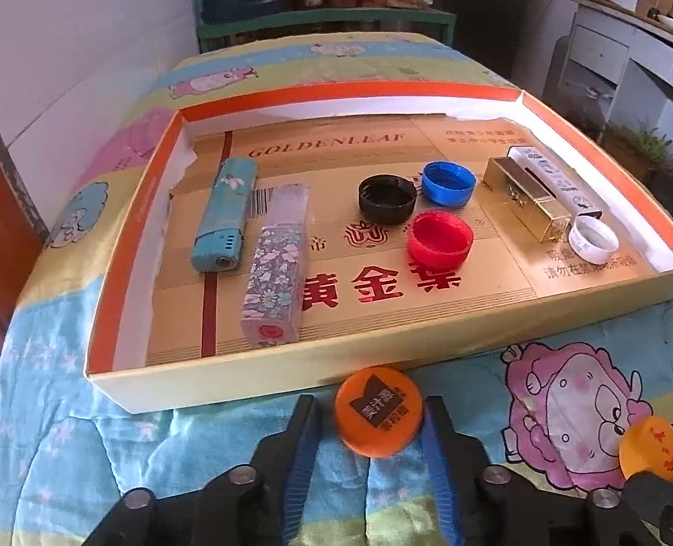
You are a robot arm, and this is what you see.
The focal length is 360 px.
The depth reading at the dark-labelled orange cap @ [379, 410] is 111 millimetres.
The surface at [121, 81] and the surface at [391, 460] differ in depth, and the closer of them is the surface at [391, 460].
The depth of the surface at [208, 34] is 879 millimetres.
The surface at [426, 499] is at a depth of 99 millimetres.
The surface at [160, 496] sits 100 millimetres from the camera.
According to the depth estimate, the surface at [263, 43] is 577 millimetres from the camera.
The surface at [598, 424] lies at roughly 109 millimetres from the camera.
